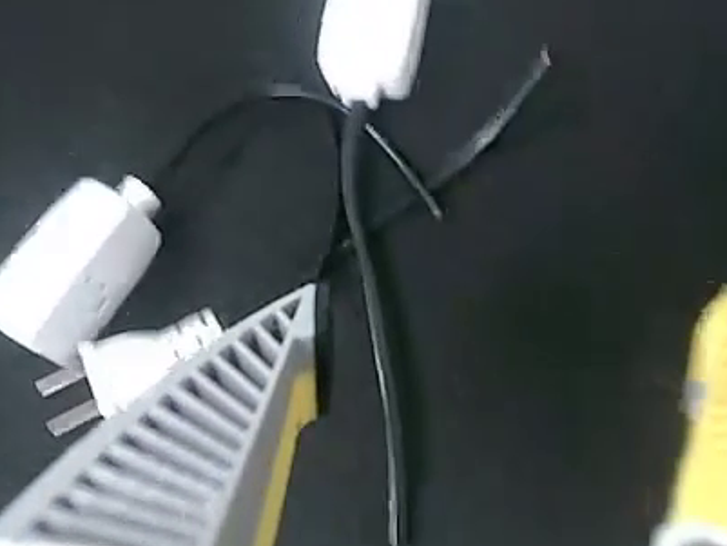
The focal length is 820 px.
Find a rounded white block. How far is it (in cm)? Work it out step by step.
Position in the image: (73, 267)
Endpoints: (32, 226), (123, 299)
Size in the image = √((123 − 32)² + (299 − 226)²) = 117 px
Real size ≈ 3.2 cm
Distance from the camera = focal length × real size ÷ size in the image = 820 × 3.2 ÷ 117 = 22.4 cm
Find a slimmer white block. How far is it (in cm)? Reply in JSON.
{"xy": [374, 20], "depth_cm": 24.7}
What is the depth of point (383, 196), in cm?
23.4
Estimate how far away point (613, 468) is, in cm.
19.6
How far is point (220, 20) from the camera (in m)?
0.271
